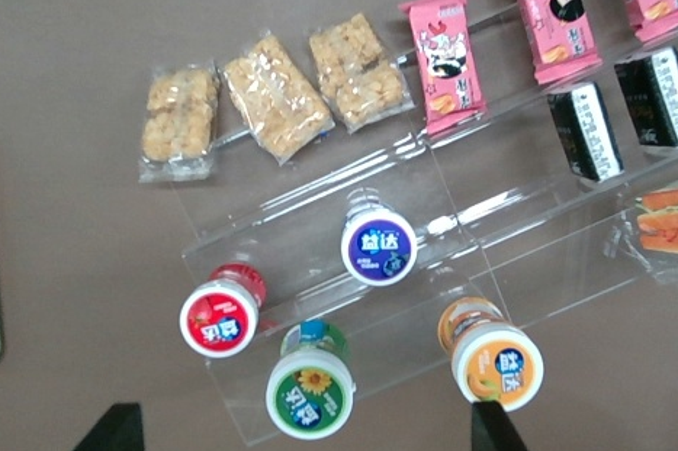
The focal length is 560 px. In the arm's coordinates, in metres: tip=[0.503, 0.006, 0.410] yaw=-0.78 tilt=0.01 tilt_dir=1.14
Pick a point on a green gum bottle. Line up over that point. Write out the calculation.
Green gum bottle: at (311, 390)
Spot straight below the gripper: (342, 221)
Gap right in the picture: about -0.016 m
Gap up in the picture: about -0.078 m
Picture right, in the arm's axes = (cos(yaw), sin(yaw)) = (cos(-0.78), sin(-0.78)) = (0.711, -0.703)
Picture up, in the arm's axes = (-sin(yaw), cos(yaw)) = (0.703, 0.711)
Move = gap right * picture right + gap up * picture up = -0.016 * (0.711, -0.703) + (-0.078) * (0.703, 0.711) = (-0.066, -0.044) m
Target = tip + move = (0.503, 0.006) + (-0.066, -0.044) = (0.437, -0.038) m
Distance to move = sqrt((-0.066)^2 + (-0.044)^2) = 0.079 m
Lined up already (within 0.02 m)? 0.079 >= 0.02, so no
